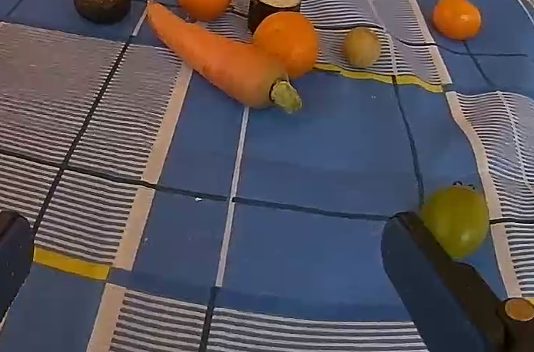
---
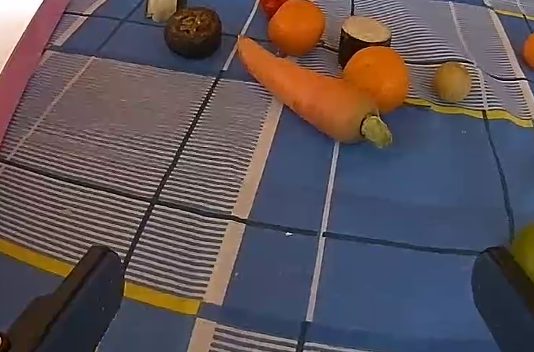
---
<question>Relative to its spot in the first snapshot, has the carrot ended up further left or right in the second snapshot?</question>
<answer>right</answer>
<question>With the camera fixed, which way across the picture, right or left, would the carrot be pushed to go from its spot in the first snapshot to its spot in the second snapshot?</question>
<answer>right</answer>
